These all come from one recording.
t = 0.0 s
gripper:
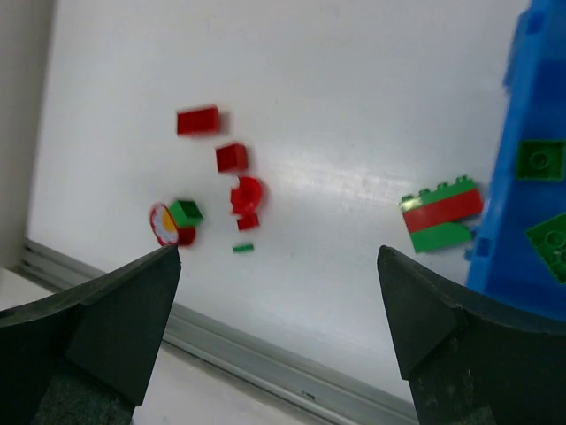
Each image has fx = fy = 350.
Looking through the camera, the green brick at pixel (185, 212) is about 17.0 inches away.
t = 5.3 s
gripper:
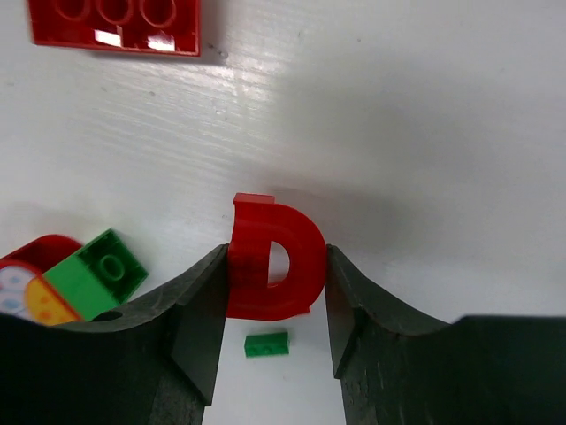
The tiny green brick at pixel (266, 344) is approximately 0.5 inches in width.
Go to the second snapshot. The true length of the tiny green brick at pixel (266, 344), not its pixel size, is 1.0 inches.
